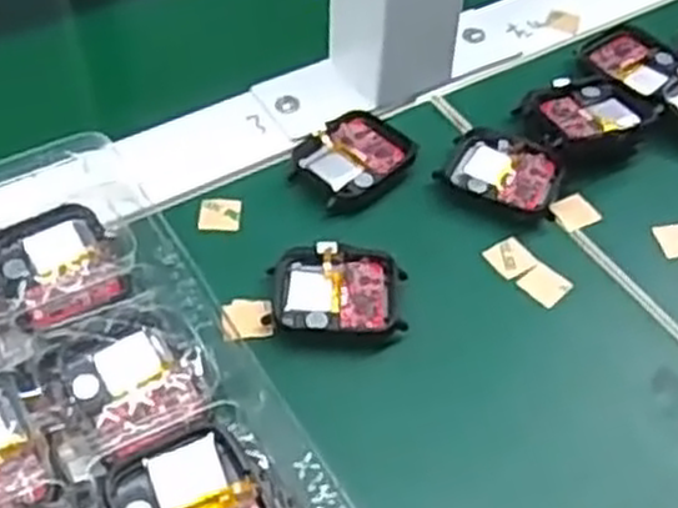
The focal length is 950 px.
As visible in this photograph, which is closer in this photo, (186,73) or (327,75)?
(327,75)

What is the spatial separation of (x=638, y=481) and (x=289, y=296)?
0.422 feet

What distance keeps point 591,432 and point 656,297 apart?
0.066m

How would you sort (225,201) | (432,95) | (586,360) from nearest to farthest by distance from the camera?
(586,360) → (225,201) → (432,95)

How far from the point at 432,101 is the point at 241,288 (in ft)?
0.422

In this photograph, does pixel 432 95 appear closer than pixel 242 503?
No

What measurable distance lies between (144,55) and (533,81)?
21.13 inches

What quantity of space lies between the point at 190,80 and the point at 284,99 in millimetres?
518

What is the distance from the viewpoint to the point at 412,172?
14.80 inches

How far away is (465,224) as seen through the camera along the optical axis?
0.361 m

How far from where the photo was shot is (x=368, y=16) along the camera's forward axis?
0.376 metres

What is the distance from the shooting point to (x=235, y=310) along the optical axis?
332 millimetres

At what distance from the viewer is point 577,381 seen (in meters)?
0.322

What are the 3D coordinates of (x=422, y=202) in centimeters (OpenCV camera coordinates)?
(3.2, -2.0, 36.6)

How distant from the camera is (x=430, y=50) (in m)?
0.397

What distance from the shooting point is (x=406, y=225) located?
14.18 inches

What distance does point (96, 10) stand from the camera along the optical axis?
0.827 m

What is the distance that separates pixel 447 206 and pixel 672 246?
0.086 m

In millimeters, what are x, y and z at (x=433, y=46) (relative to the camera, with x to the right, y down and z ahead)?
(39, -86, 395)

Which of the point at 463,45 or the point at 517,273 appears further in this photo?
the point at 463,45

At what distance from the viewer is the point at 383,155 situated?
377 millimetres

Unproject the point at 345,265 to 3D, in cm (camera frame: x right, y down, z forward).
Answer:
(0.2, 0.4, 34.0)

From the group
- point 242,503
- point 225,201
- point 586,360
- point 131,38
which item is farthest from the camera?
point 131,38
